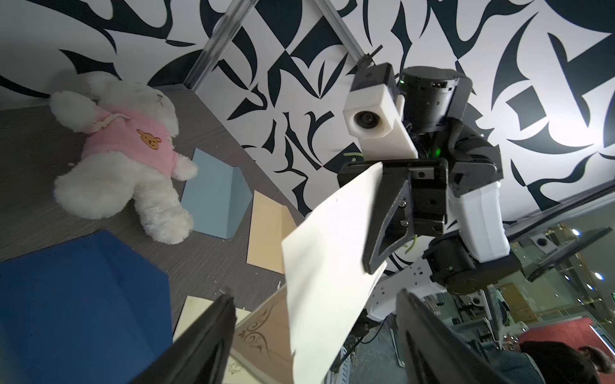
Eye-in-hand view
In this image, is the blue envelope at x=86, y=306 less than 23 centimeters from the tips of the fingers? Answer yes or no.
No.
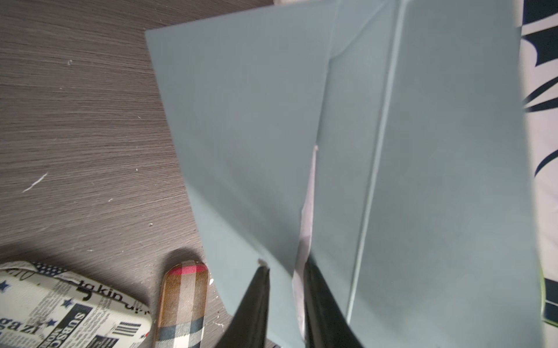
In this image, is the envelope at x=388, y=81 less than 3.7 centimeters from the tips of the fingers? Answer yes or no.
No.
